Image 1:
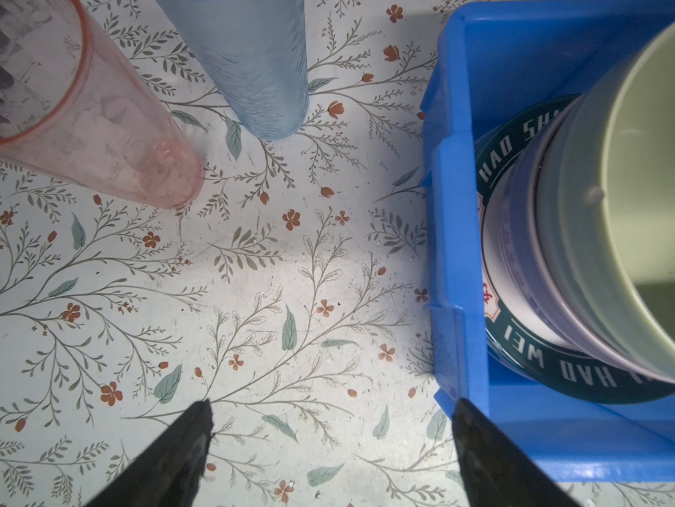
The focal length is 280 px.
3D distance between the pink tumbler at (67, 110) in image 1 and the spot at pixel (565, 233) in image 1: 22.1 centimeters
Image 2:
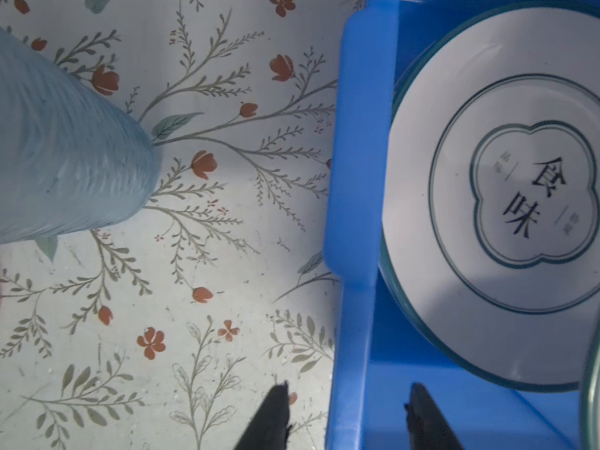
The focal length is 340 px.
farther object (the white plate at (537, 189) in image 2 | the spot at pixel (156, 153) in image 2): the spot at pixel (156, 153) in image 2
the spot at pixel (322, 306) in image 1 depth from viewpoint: 24.6 centimeters
